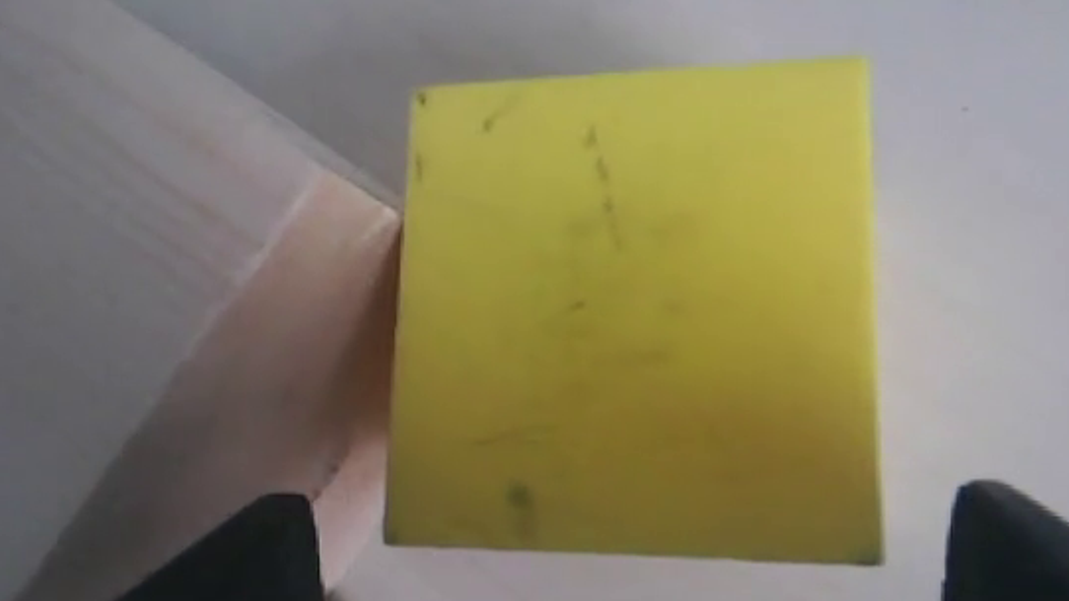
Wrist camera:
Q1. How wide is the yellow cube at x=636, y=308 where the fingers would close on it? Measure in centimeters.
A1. 5.9 centimeters

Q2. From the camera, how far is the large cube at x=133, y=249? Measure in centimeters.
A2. 11.4 centimeters

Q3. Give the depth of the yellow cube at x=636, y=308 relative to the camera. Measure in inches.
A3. 4.6 inches

